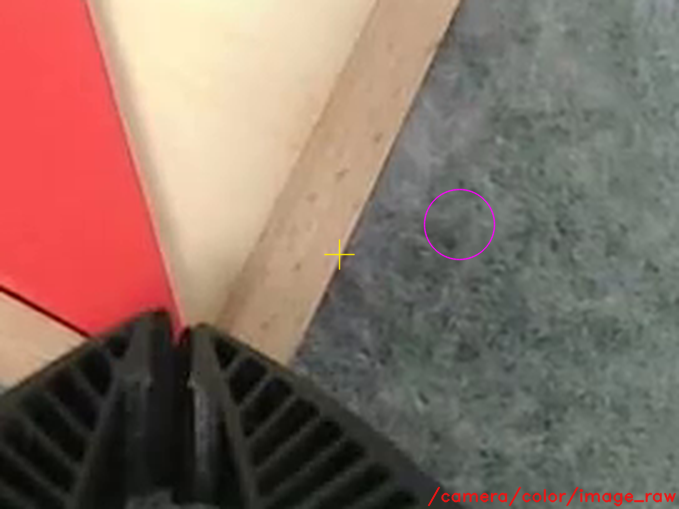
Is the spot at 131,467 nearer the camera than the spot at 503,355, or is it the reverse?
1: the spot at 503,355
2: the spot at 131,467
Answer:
2
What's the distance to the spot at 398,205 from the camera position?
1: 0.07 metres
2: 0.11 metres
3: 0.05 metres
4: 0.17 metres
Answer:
4
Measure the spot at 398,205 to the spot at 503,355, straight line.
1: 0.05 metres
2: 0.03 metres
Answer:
2
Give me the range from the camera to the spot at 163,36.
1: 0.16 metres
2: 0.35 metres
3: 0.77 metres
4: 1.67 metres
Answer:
1
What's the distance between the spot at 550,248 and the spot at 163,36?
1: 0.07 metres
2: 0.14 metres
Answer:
1
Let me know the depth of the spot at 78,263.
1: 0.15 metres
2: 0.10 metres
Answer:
1
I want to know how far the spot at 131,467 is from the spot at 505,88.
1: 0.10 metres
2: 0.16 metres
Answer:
1
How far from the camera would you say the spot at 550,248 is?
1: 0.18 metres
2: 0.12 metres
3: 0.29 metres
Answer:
1
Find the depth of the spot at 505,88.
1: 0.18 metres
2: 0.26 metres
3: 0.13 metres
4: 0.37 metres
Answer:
1
